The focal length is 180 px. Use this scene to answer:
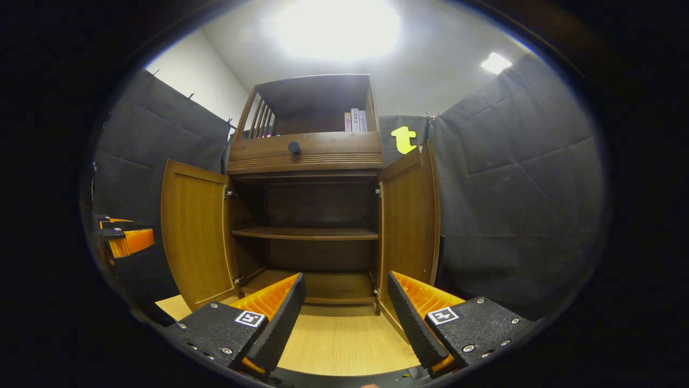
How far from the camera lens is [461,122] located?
860mm

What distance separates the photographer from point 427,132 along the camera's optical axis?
129.5 cm

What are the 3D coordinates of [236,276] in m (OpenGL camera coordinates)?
(-0.420, -0.339, -0.501)

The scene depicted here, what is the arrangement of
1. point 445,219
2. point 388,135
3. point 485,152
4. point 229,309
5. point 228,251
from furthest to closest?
point 388,135 > point 445,219 > point 485,152 > point 228,251 > point 229,309

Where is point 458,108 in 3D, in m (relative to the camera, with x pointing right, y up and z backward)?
(0.805, 0.725, -0.884)

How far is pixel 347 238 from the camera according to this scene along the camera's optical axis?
53.9 centimetres

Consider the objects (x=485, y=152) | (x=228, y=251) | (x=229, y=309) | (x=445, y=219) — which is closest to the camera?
(x=229, y=309)

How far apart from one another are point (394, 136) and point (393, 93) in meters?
0.650

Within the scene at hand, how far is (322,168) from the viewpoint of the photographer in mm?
530

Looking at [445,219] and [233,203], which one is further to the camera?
[445,219]

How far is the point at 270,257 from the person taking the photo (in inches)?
33.23

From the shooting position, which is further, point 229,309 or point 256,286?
point 256,286

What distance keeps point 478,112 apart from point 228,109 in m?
2.151

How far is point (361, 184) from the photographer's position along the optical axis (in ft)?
2.819

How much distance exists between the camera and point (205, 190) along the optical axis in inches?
16.59

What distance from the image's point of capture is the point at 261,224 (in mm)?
787

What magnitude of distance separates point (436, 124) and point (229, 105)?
2009mm

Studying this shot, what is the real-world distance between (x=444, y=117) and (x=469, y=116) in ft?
0.954

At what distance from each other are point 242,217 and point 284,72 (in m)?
1.785

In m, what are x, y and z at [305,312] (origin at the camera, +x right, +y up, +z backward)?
(-0.167, -0.537, -0.553)

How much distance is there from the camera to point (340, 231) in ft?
2.081

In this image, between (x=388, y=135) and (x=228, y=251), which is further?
(x=388, y=135)

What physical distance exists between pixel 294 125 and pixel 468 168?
1062mm
